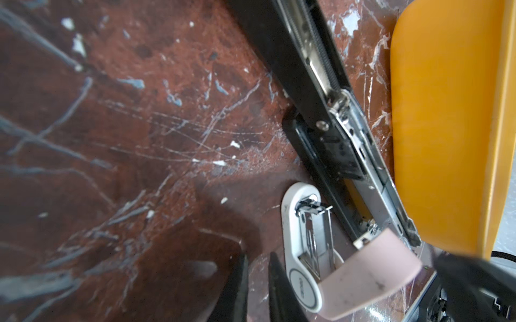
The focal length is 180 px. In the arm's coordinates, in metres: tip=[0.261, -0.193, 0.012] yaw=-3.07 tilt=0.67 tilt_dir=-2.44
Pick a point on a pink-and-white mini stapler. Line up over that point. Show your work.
Pink-and-white mini stapler: at (290, 223)
Where the gripper would land: (249, 258)
Error right in the picture ≈ 0.022 m
Error up in the picture ≈ 0.016 m
Picture right, in the arm's axes = (cos(yaw), sin(yaw)) = (cos(-3.07), sin(-3.07)) = (-0.997, -0.072)
Picture up, in the arm's axes = (-sin(yaw), cos(yaw)) = (0.072, -0.997)
Move = error right * picture right + error up * picture up = 0.022 * (-0.997, -0.072) + 0.016 * (0.072, -0.997) = (-0.021, -0.018) m
Target = tip + move = (0.261, -0.193) + (-0.021, -0.018) = (0.240, -0.211) m
Distance to move = sqrt((-0.021)^2 + (-0.018)^2) = 0.028 m
Already lined up (within 0.02 m)? 0.028 >= 0.02, so no
